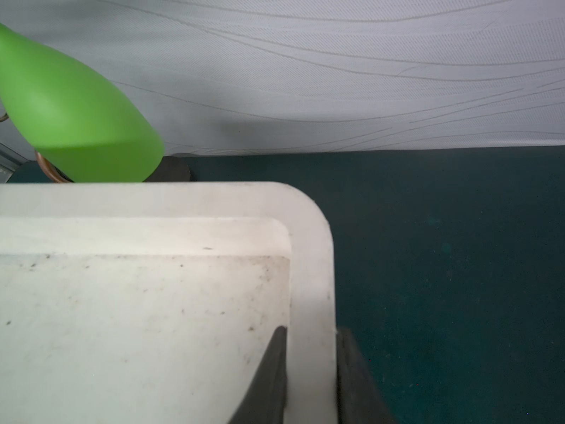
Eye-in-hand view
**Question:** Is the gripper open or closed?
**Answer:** It looks mostly closed, though its tips are partly hidden.

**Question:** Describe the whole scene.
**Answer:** A white tray-like object with a raised rim and small dark specks fills the lower left, and dark gripper fingers show at the bottom edge. A smooth bright green object is at the upper left, near something brown. The surface is dark green, and behind it is a pale grey backdrop with thin wavy lines.

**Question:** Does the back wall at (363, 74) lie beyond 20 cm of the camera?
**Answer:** Yes

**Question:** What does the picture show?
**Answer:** A close view of a white, round-cornered tray-like object on a dark green surface, with a bright green object behind it and a pale wall-like backdrop.

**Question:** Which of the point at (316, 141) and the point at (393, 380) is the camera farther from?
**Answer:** The more distant is the point at (316, 141).

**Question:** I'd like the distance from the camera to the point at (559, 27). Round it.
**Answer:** Depth: 25 cm.

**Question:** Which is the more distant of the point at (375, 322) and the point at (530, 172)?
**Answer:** The point at (530, 172).

